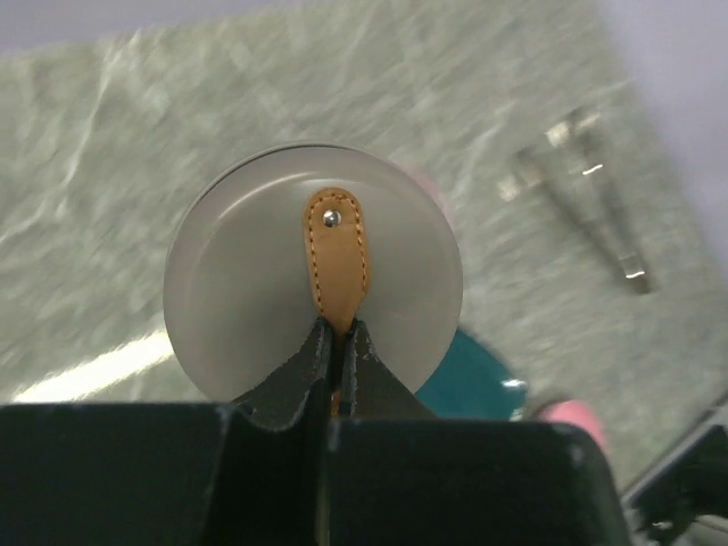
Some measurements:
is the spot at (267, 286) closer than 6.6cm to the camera no
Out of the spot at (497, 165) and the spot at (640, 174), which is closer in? It's the spot at (497, 165).
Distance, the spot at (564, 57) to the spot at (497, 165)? Roughly 23.2cm in a straight line.
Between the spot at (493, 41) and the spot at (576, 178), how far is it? Just about 22.1cm.
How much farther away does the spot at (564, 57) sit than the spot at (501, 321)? I'd say 11.5cm.
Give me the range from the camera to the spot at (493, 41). The spot at (493, 41) sits about 60.8cm away.
